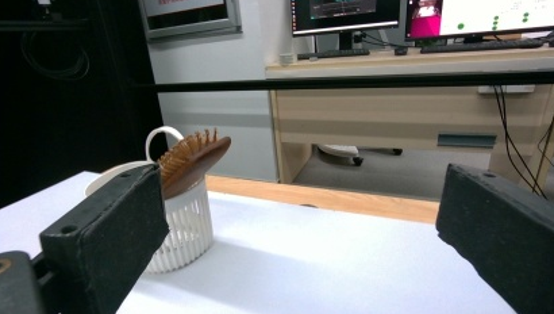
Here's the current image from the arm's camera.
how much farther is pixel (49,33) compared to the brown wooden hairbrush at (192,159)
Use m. approx. 1.04m
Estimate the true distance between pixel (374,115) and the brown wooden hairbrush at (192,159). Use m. approx. 1.26m
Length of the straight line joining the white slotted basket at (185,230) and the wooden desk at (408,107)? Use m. approx. 1.24m
